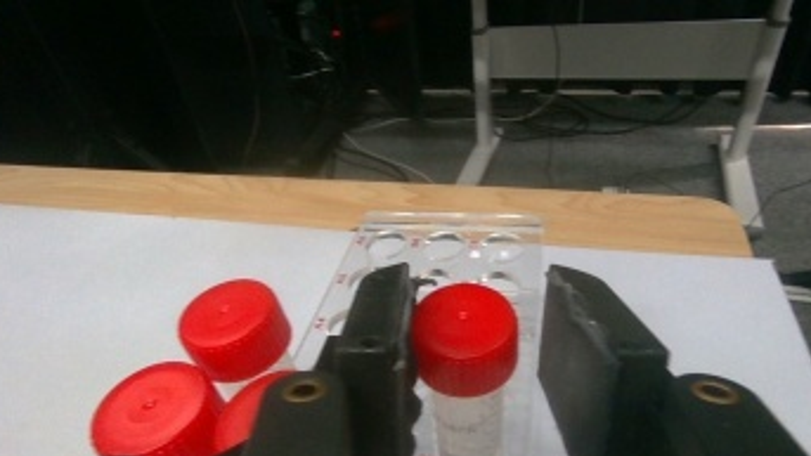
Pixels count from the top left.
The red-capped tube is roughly 1.7 centimeters across.
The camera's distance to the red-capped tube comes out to 8.3 centimeters.
